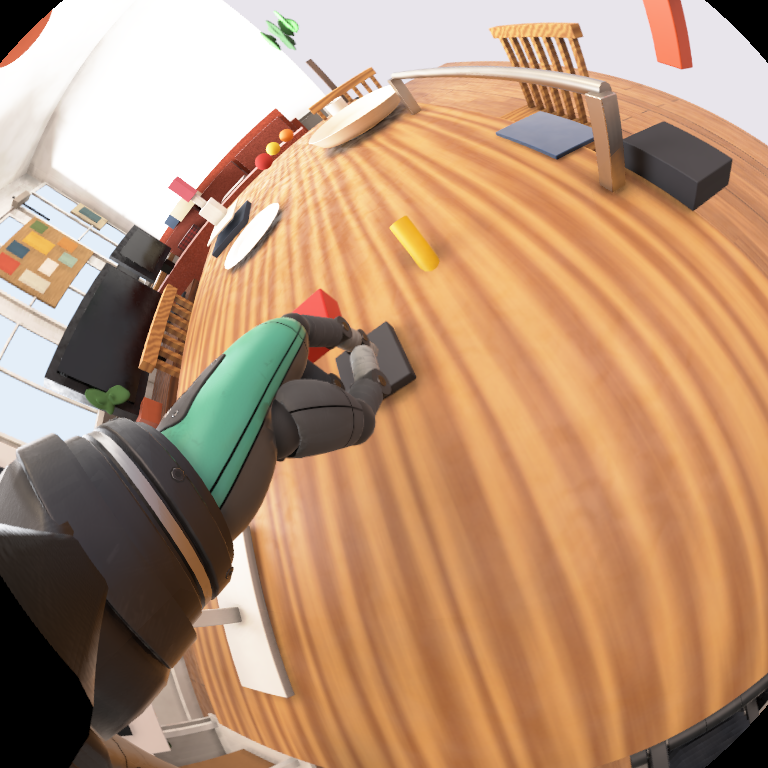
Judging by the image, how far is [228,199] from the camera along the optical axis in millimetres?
2074

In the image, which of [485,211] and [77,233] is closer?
[485,211]

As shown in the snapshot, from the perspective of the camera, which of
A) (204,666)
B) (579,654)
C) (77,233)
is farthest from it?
(77,233)

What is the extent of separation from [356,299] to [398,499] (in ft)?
0.886

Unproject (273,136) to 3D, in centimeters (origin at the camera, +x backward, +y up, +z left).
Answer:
(-234.4, 268.8, 120.0)

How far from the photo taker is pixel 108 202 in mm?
2763

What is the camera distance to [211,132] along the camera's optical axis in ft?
9.144

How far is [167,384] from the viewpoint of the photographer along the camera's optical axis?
165.0 cm

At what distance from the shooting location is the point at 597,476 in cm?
18.5

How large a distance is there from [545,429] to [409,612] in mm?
205

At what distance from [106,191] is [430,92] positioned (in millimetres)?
5039

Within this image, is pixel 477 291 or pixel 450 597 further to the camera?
pixel 477 291

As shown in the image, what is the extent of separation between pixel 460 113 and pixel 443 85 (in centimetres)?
376.3

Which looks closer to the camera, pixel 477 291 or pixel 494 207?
pixel 477 291

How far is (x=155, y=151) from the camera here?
2592 millimetres

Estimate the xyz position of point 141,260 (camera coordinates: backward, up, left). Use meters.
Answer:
(-2.041, 1.172, 2.301)

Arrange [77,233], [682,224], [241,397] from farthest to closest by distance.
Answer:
[77,233], [682,224], [241,397]

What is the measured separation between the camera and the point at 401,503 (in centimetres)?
26.9

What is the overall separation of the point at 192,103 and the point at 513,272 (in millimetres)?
5167

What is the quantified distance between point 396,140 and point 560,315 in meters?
0.640

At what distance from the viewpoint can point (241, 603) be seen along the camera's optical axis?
312 millimetres

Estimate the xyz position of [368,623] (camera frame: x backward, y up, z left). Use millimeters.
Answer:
(-235, -240, 16)

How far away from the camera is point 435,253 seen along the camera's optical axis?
352 mm
